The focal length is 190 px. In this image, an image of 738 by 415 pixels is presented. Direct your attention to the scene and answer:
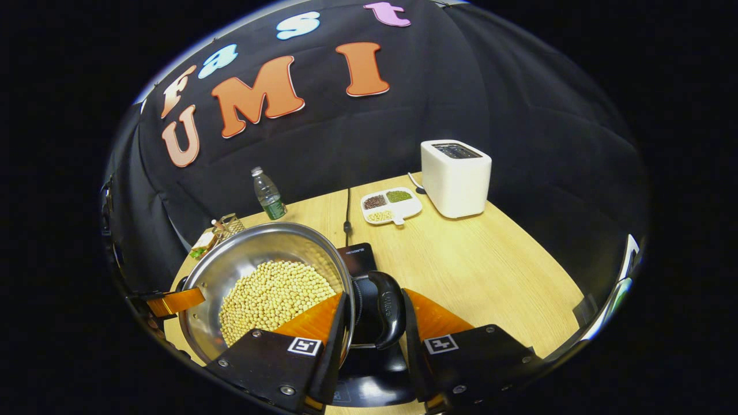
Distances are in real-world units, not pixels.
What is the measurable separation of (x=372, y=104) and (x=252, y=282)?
0.69 meters

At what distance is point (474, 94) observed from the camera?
556 mm

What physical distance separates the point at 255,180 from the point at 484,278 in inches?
22.87

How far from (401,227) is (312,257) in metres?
0.25

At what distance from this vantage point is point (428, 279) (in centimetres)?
28.5

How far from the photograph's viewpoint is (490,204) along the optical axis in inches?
15.97

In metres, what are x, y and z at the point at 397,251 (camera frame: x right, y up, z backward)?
(0.055, -0.090, -0.362)

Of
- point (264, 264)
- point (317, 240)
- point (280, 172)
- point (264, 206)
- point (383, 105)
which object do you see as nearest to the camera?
point (317, 240)

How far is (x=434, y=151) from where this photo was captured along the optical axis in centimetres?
37.3

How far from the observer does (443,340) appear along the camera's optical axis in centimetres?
6.0

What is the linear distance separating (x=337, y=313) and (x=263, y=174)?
46.6 centimetres

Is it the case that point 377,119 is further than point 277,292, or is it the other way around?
point 377,119

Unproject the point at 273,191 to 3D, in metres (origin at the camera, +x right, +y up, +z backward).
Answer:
(-0.267, 0.063, -0.458)

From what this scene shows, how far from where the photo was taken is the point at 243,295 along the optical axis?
191mm

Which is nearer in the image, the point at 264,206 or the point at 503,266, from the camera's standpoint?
the point at 503,266

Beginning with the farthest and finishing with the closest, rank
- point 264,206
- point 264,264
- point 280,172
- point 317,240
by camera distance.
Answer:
point 280,172, point 264,206, point 264,264, point 317,240

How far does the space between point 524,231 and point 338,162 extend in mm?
658

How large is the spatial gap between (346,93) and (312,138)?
0.23 metres

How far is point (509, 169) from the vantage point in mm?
651

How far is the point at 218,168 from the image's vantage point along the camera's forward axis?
0.58 metres

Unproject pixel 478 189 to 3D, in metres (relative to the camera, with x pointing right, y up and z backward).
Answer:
(0.225, 0.052, -0.333)

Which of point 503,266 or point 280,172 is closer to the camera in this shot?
point 503,266

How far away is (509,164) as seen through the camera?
0.64 meters
